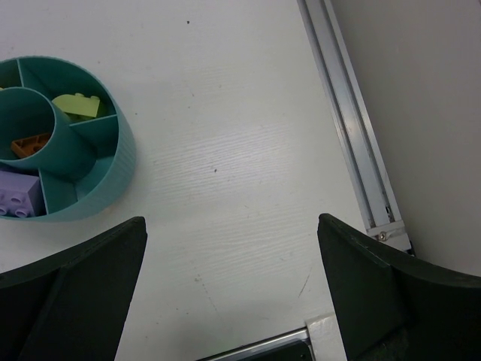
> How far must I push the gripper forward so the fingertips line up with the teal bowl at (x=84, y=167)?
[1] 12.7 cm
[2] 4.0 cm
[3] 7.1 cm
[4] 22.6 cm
1
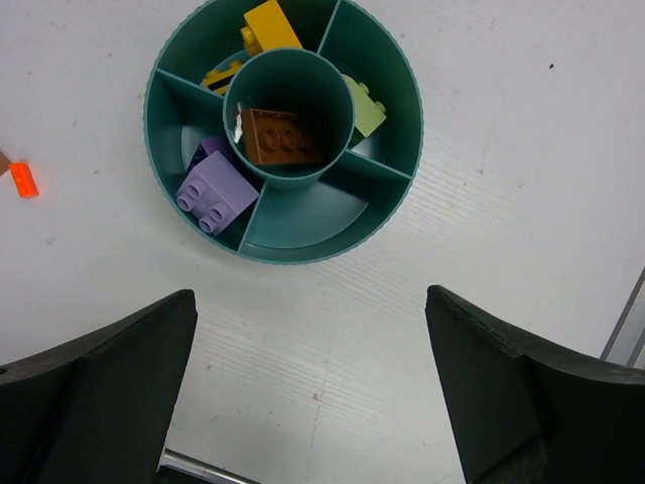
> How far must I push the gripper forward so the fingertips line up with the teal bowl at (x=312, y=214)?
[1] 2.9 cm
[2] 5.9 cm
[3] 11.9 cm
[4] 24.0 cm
3
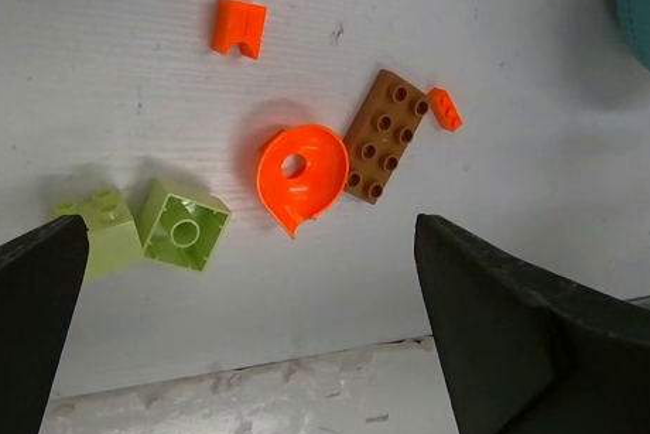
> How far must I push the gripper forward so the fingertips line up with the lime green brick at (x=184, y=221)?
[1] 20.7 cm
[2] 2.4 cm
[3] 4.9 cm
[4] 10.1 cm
3
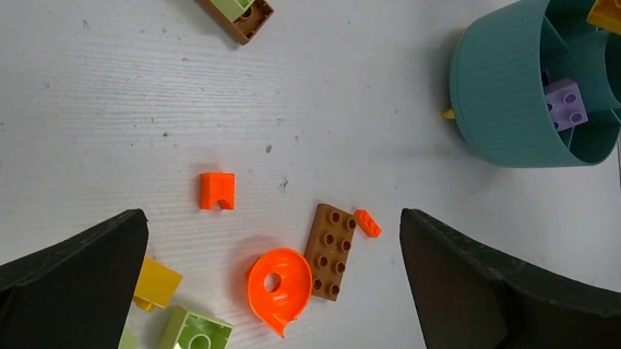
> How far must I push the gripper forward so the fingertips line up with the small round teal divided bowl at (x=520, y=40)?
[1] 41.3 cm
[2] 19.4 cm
2
